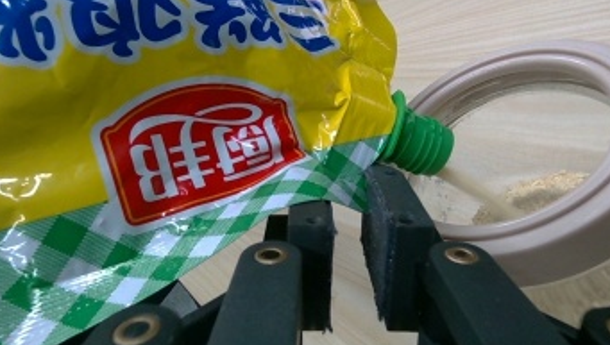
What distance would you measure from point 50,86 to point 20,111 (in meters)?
0.01

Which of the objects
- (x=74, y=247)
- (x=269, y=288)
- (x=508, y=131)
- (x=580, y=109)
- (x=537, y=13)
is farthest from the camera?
(x=537, y=13)

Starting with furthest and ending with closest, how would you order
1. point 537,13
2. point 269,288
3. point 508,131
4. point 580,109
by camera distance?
point 537,13 → point 508,131 → point 580,109 → point 269,288

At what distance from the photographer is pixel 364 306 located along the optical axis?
20.8 centimetres

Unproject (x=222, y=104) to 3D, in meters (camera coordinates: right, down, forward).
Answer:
(-0.018, -0.015, 0.086)

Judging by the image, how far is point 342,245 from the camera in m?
0.25

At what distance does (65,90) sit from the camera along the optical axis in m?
0.09

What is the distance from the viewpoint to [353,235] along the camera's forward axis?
247 millimetres

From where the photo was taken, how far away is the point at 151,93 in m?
0.08

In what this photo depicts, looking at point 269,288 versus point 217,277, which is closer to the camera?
point 269,288

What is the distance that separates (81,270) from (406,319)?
6.9 centimetres

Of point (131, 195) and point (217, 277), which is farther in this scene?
point (217, 277)

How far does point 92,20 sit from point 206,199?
4.9cm

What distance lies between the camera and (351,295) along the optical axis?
218 millimetres

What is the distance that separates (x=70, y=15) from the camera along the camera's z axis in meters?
0.09

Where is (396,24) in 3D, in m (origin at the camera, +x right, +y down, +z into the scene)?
(0.095, -0.154, 0.400)

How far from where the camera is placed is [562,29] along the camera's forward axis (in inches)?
9.68

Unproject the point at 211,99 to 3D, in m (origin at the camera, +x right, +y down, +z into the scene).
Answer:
(-0.020, -0.016, 0.085)

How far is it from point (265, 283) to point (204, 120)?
39 mm

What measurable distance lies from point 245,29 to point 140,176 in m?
0.04

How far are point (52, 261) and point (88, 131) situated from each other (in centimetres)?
3.0

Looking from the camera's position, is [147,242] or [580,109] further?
[580,109]

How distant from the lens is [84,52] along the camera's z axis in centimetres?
8.8
